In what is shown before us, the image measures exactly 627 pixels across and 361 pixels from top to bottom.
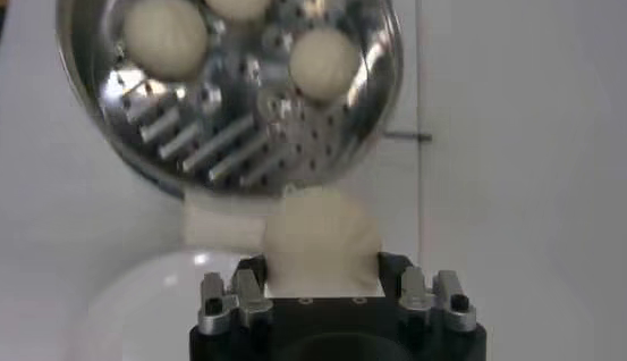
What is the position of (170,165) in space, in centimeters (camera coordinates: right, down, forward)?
(-13.6, -1.5, 35.3)

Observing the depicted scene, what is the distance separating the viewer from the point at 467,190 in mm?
594

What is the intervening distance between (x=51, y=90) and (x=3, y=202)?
5.90 inches

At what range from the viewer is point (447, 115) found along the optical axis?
611 millimetres

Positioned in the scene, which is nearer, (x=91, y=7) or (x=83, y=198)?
(x=91, y=7)

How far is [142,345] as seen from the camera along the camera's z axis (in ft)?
1.454

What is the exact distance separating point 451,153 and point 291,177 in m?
0.328

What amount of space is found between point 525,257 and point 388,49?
435 mm

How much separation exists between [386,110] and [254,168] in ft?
0.457

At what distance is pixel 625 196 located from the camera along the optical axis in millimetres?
671

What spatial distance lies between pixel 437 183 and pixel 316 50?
0.315 metres

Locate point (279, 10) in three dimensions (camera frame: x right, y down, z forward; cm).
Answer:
(-3.8, -18.7, 41.0)

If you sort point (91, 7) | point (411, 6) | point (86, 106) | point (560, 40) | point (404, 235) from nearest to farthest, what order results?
point (86, 106) < point (91, 7) < point (404, 235) < point (411, 6) < point (560, 40)

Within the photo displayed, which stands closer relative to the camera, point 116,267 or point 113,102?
point 113,102

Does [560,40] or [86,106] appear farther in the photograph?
[560,40]

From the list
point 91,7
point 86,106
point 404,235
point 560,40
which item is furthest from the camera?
point 560,40

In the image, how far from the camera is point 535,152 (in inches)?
25.25

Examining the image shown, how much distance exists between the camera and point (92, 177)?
464mm

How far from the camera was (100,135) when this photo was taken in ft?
1.558

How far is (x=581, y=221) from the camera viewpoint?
637mm

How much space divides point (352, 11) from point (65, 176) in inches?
15.57

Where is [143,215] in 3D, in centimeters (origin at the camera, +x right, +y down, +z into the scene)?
(-21.7, 4.4, 47.2)

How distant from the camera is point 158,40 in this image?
329mm
